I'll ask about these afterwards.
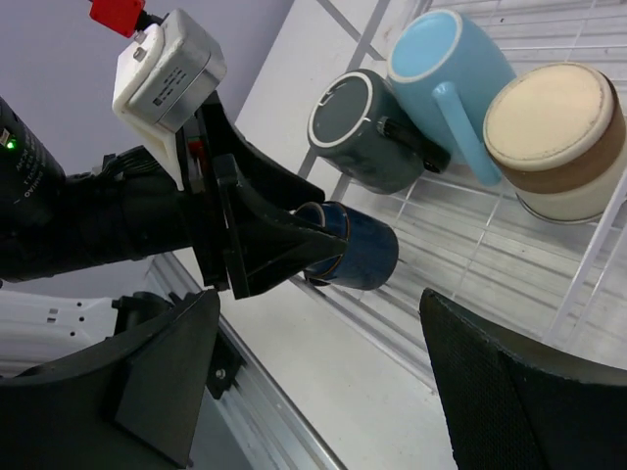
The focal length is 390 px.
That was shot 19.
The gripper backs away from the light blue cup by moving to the left.
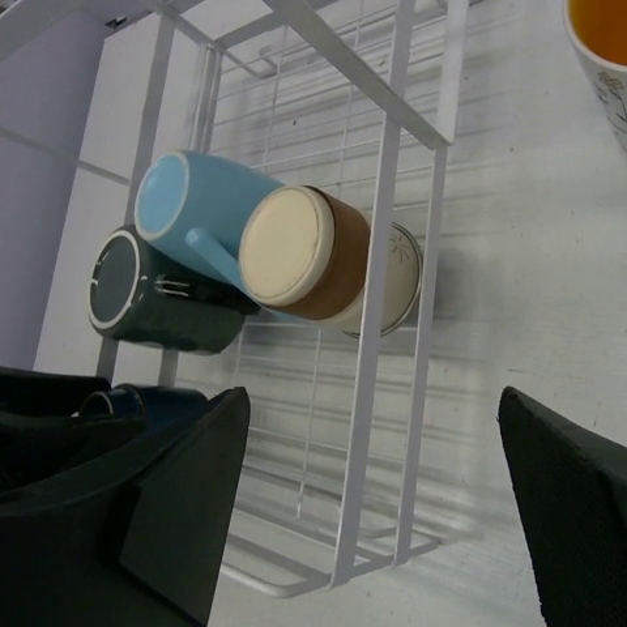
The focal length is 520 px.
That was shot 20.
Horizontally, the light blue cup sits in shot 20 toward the left.
